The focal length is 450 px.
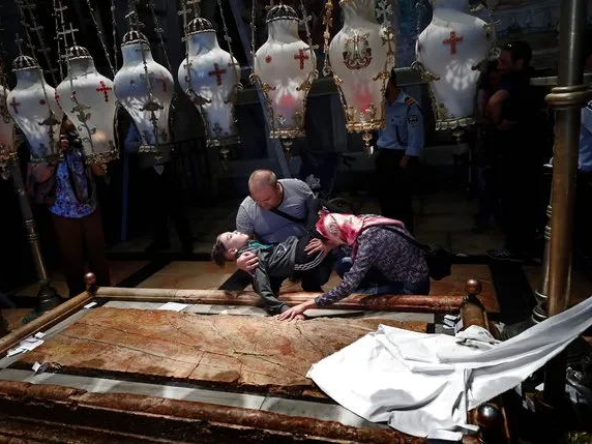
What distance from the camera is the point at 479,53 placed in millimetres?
1646

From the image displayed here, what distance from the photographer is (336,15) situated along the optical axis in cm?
619

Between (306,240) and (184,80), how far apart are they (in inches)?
71.6

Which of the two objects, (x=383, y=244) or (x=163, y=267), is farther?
(x=163, y=267)

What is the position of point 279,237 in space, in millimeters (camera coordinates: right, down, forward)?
(-136, 131, 3799)

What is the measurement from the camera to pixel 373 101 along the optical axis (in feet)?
5.95

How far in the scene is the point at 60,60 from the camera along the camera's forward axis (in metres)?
2.29

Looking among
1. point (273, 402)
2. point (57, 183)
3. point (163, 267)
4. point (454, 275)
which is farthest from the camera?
point (163, 267)

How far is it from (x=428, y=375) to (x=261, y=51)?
163 cm

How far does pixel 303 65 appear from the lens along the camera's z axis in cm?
185

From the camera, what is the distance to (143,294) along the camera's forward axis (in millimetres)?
3587

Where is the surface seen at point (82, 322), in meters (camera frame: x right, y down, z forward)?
(-1.51, 0.71, 3.15)

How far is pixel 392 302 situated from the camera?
9.77ft

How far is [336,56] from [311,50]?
15 cm

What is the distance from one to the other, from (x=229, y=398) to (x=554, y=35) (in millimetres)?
6868

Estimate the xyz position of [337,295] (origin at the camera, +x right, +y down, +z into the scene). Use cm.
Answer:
(28, 49, 298)

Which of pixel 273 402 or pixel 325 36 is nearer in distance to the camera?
pixel 325 36

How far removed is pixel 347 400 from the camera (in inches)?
81.9

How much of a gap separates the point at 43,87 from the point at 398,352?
2.32m

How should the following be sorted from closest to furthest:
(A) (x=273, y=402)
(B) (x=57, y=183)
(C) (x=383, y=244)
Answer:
(A) (x=273, y=402) → (C) (x=383, y=244) → (B) (x=57, y=183)

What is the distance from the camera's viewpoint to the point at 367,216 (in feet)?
10.4

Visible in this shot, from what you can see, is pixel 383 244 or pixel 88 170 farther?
pixel 88 170

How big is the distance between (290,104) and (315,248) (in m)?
1.70
